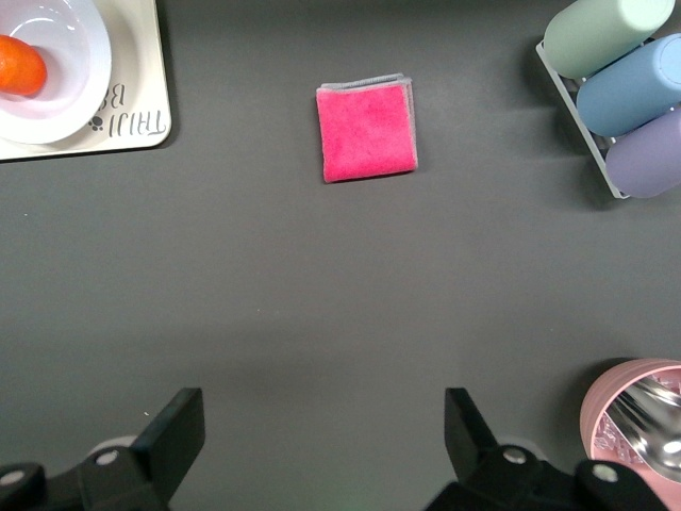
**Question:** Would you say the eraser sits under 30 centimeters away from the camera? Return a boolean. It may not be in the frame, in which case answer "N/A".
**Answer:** N/A

**Question:** Find a pink cloth. Give the pixel, then the depth in centimeters. It may not be in the frame, in which case answer "N/A".
**Answer:** <368, 131>, 52.1 centimeters

**Question:** How long would a straight line from the cylinder rack at <576, 114> to pixel <271, 442> be (centimeters)? It may not be in the frame, in which case answer "N/A".
**Answer:** 60.5 centimeters

**Question:** Not the pixel distance, the real one: how far is pixel <378, 66> from pixel <300, 256> (centimeters)?
**Answer:** 26.8 centimeters

**Question:** From the camera's point of view, is pixel <332, 37> more than 20 centimeters away? Return a boolean.
**Answer:** true

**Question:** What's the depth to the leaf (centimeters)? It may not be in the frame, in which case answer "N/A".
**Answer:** N/A

